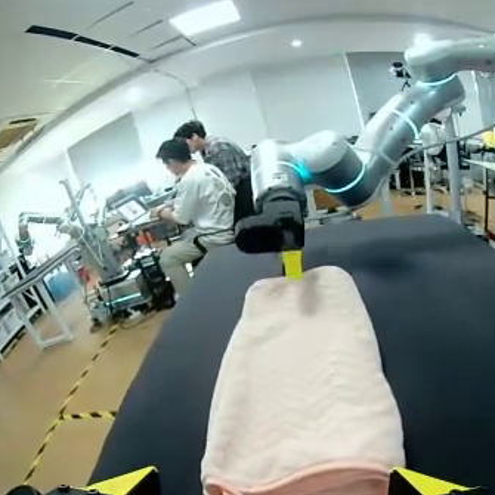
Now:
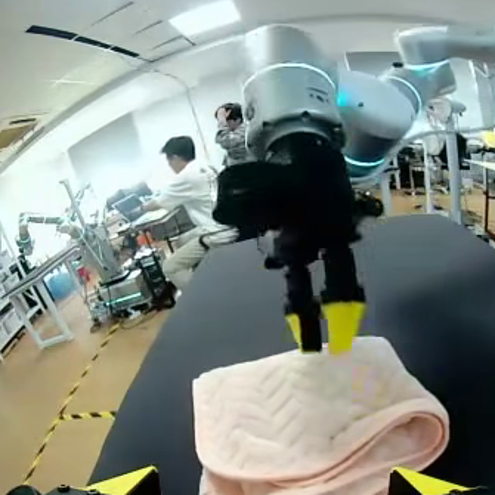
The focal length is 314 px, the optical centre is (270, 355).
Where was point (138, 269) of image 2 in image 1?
[137, 269]
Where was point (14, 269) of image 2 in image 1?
[13, 269]
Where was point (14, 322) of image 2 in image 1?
[13, 322]
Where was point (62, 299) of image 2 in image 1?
[62, 299]
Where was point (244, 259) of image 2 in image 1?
[240, 261]
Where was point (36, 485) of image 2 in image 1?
[36, 485]
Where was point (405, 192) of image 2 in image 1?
[405, 192]
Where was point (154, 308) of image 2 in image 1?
[154, 307]
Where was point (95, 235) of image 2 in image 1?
[95, 235]
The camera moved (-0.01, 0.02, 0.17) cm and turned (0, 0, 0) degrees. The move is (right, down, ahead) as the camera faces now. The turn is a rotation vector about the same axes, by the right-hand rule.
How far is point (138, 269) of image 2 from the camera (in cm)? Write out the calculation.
Same point in image 1: (137, 269)
Lens distortion: too large to triangulate
Depth by eye ≈ 242.3 cm
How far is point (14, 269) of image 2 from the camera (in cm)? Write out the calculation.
Same point in image 1: (13, 269)
Lens distortion: too large to triangulate
Depth by eye ≈ 307.2 cm
